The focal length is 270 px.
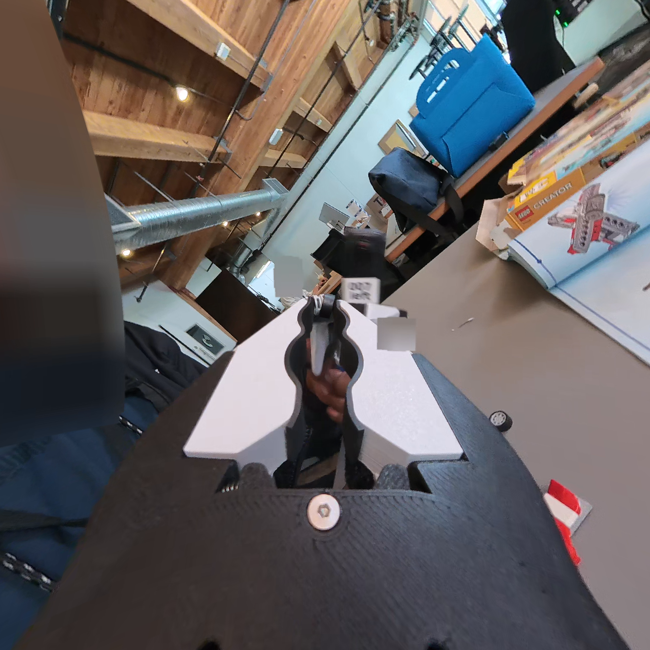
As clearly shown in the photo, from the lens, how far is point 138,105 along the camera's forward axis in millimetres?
2913

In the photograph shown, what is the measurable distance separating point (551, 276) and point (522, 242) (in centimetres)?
3.9

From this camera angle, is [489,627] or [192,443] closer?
[489,627]

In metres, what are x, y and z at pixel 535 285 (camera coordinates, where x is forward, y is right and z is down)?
(0.286, 0.221, -0.042)

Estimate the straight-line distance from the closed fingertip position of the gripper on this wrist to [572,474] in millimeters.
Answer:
173

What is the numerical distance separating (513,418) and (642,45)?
15.084 ft

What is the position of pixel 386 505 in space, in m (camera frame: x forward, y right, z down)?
(0.052, 0.012, 0.034)

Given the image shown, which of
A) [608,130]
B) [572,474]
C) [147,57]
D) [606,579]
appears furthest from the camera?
[147,57]

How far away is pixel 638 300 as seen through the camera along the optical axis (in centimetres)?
19.2

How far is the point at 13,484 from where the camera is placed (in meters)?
0.215

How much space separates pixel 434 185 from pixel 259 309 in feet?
5.966

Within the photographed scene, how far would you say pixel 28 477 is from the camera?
0.222 metres

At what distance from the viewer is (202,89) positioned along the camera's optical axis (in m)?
3.426

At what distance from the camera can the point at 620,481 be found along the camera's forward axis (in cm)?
13.8

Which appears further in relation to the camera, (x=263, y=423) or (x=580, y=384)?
(x=580, y=384)

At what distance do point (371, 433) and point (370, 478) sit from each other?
0.220m

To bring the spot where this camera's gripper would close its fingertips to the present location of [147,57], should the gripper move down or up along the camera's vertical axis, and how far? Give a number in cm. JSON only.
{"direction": "up", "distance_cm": 256.9}

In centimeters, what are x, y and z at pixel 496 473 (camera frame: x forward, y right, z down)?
(6.2, 3.9, 3.3)

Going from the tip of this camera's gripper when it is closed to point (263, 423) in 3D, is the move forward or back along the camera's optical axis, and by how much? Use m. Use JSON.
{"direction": "back", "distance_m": 0.082}

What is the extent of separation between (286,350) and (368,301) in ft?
0.745

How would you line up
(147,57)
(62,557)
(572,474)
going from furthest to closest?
1. (147,57)
2. (62,557)
3. (572,474)

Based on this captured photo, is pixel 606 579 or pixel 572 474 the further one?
pixel 572 474

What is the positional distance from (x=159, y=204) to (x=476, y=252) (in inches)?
145.17

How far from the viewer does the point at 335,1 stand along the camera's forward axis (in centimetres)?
344.8

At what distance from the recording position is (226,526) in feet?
0.158

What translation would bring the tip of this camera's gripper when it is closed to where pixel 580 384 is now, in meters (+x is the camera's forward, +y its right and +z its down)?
(0.031, 0.174, 0.055)

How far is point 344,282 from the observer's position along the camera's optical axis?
30.7cm
